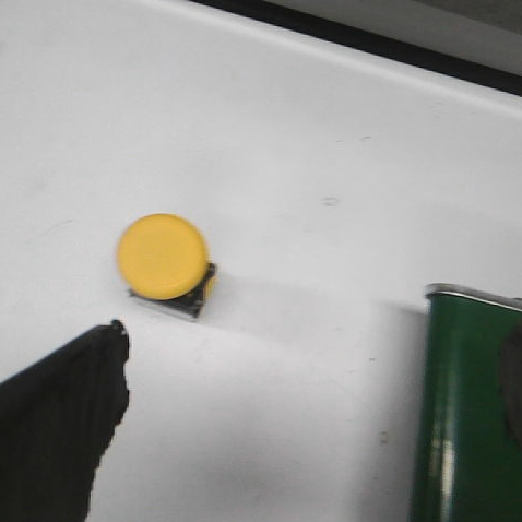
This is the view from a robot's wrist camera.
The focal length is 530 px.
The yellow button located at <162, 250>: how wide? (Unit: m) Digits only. 0.037
